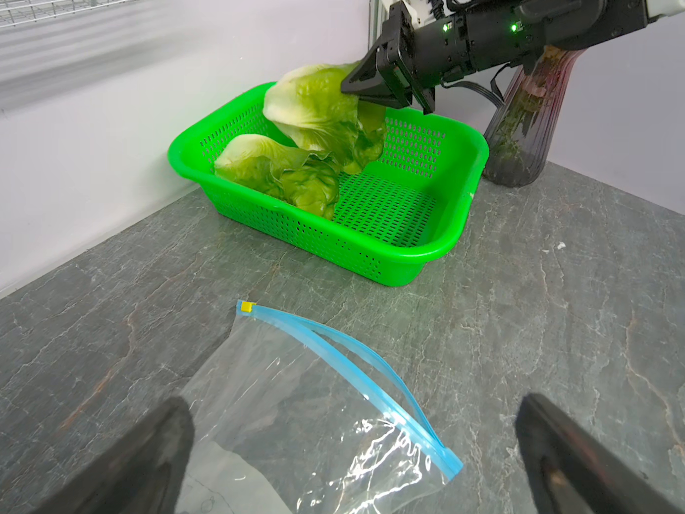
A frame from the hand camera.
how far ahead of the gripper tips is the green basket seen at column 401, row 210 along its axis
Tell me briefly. 386 millimeters more.
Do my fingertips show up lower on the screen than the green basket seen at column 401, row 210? Yes.
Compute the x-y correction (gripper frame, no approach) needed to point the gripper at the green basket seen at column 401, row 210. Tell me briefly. Move the gripper 79 millimeters right and 115 millimeters down.
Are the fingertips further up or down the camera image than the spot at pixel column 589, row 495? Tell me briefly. In the camera image, the fingertips appear further up.
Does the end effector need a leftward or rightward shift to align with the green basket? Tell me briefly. For the green basket, it's right.
